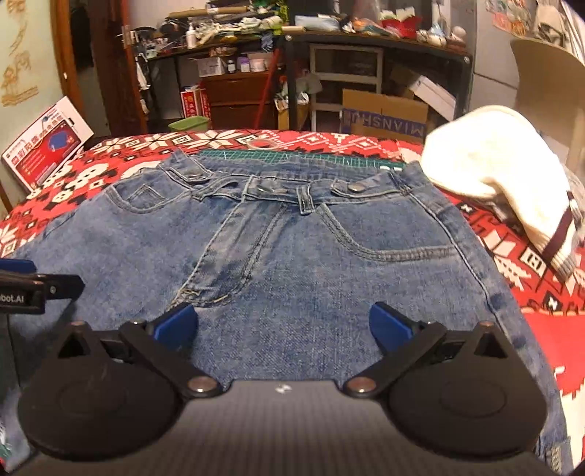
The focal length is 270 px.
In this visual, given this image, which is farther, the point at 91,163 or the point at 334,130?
the point at 334,130

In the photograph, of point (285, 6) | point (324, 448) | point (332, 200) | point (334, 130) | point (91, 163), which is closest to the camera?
point (324, 448)

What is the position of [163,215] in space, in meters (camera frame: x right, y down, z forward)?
(-0.112, -0.022, 0.239)

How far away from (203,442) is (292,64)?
5.003 ft

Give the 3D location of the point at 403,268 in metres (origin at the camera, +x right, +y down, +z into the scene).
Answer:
(0.084, 0.020, 0.174)

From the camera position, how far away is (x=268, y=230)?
20.3 cm

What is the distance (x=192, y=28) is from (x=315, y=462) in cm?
205.7

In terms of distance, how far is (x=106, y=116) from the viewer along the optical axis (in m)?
2.245

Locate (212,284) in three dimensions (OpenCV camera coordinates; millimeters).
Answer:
(-45, 29, 170)

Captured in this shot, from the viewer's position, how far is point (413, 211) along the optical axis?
0.220 meters

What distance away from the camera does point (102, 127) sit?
92.33 inches

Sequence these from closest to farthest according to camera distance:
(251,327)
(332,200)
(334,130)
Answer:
(251,327), (332,200), (334,130)

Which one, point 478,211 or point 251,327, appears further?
point 478,211

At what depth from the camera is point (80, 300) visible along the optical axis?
0.540 feet

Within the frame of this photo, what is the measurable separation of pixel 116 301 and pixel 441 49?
1.549 meters

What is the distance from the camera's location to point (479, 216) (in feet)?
0.761

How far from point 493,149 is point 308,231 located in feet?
0.850

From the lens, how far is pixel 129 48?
1.337 metres

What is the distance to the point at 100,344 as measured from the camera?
0.065m

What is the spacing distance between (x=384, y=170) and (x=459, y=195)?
3.71 inches

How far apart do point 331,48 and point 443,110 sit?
76.7 centimetres

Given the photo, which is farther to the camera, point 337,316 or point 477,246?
point 477,246

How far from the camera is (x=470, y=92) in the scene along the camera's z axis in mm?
965
